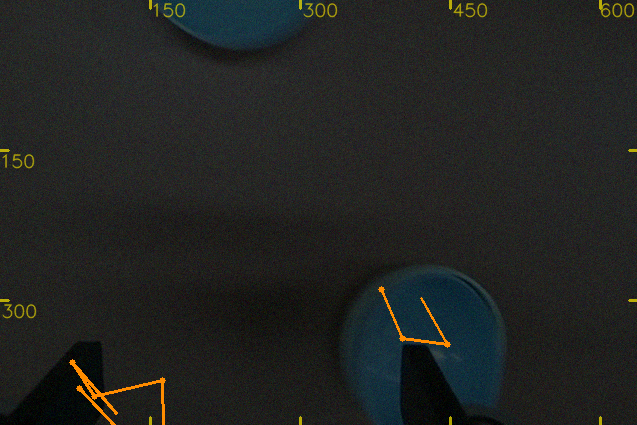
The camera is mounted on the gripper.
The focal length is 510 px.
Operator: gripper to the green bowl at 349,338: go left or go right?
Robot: right
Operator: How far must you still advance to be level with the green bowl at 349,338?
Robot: 22.6 cm
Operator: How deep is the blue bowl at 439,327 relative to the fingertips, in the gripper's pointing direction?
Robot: 27.7 cm
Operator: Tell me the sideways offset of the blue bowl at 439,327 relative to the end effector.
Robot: right: 14.6 cm
